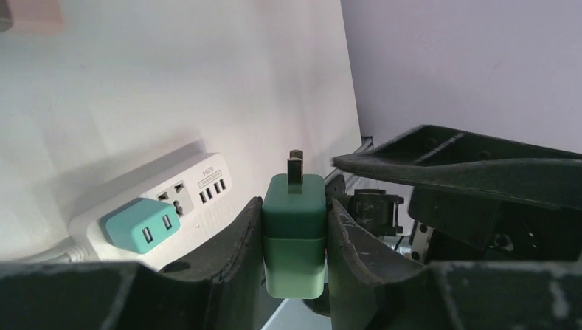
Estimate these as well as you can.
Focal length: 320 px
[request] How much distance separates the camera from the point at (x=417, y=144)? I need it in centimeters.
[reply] Approx. 17.7 centimeters.
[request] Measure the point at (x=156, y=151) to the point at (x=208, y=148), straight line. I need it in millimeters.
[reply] Approx. 69 millimeters.
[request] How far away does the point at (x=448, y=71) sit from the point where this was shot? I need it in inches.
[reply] Approx. 26.7 inches.
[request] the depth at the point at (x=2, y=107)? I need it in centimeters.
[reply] Approx. 22.9 centimeters.
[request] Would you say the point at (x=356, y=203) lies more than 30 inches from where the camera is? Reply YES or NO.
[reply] NO.
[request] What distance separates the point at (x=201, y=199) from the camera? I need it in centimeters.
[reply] Approx. 33.8 centimeters.
